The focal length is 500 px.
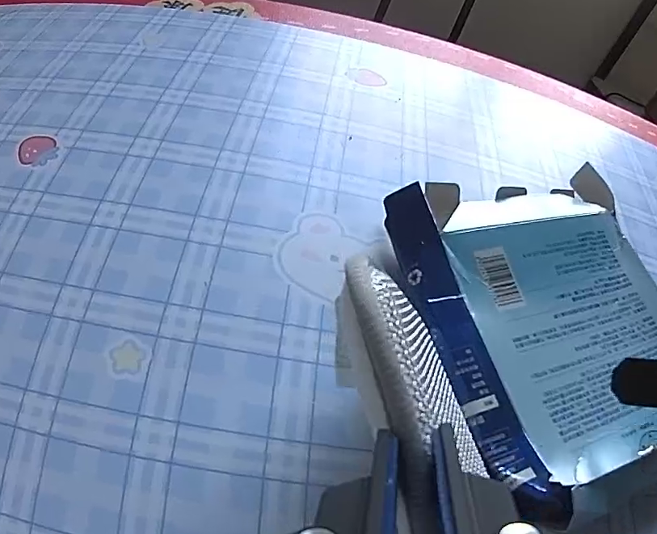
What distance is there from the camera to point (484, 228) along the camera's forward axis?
0.762 ft

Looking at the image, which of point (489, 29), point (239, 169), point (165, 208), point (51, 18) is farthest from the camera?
point (489, 29)

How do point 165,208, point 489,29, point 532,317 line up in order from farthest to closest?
point 489,29
point 165,208
point 532,317

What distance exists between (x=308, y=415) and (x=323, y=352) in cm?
3.0

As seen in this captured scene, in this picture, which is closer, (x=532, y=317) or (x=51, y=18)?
(x=532, y=317)

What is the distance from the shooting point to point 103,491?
157mm

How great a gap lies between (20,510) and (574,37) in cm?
149.3

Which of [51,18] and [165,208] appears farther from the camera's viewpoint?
[51,18]

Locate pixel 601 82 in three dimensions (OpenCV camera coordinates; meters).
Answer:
(0.785, -0.580, 1.256)

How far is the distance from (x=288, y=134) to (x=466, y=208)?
11.5 centimetres

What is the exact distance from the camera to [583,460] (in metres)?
0.172

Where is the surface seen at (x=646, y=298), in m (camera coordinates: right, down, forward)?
(0.163, 0.013, 0.219)

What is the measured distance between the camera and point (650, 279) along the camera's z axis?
0.740 feet

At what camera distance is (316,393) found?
0.198 m

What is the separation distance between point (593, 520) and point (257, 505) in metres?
0.149

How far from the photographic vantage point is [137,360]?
0.628 ft

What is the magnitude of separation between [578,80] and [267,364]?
1.463 metres

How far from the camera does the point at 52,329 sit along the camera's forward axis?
191 mm

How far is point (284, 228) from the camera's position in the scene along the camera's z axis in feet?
0.808

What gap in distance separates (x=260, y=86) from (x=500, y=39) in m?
1.140

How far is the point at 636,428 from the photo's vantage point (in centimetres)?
17.9

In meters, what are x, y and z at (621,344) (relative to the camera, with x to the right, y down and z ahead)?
(0.140, 0.035, 0.207)

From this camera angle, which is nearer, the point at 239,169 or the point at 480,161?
the point at 239,169
